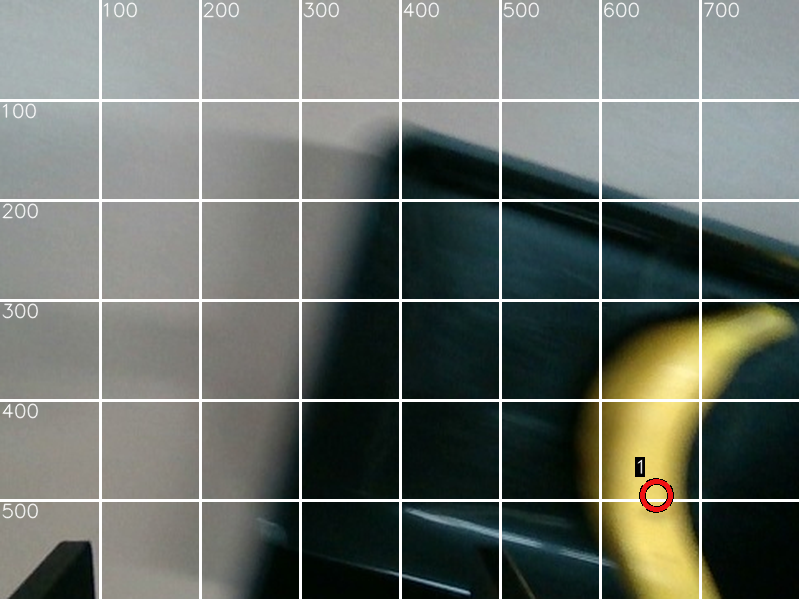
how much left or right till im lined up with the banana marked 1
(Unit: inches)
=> right by 6.8
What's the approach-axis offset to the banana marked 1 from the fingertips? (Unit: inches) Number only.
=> 5.6
